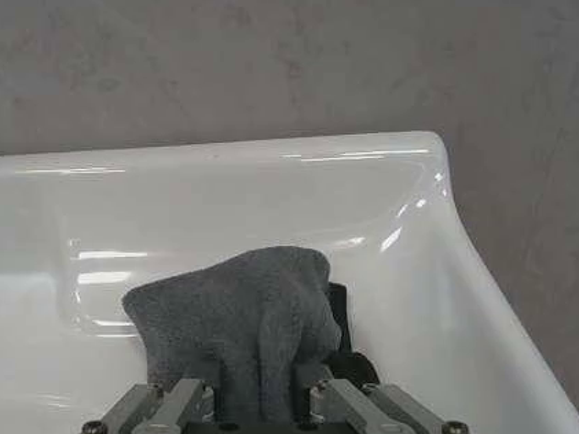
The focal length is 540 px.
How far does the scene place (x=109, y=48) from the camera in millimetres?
283

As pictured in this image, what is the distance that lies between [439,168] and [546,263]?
14.5 centimetres

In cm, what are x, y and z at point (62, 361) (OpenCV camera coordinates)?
(-11.7, 7.5, 26.1)

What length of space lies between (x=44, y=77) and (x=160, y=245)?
11.2cm

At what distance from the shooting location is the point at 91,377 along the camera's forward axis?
25.4 centimetres

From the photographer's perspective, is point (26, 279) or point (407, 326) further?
point (26, 279)

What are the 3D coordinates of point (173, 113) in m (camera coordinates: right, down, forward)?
(-0.066, -0.059, 0.305)

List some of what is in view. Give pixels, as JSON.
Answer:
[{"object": "towel", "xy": [235, 317]}]

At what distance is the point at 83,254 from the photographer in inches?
11.70

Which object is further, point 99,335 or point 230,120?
point 230,120

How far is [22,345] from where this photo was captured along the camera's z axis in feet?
0.883

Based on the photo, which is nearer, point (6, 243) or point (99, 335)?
point (99, 335)

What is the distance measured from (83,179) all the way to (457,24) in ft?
0.716

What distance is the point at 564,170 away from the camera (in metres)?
0.352

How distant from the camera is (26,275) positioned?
305 mm

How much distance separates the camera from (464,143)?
335 mm

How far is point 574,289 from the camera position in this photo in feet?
1.329

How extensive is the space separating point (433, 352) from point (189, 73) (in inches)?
7.52
